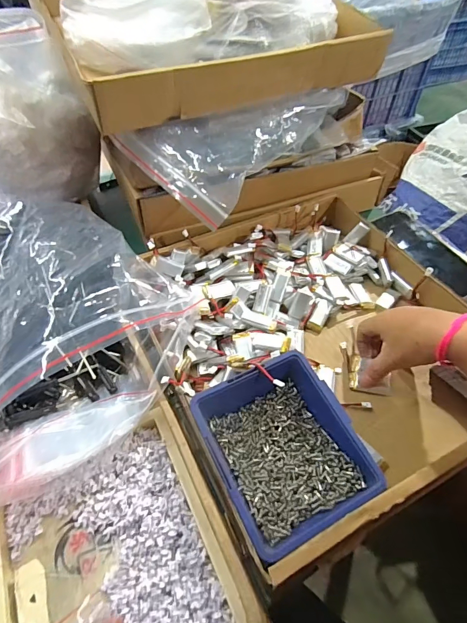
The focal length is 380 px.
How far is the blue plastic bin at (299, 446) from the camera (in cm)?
33.9
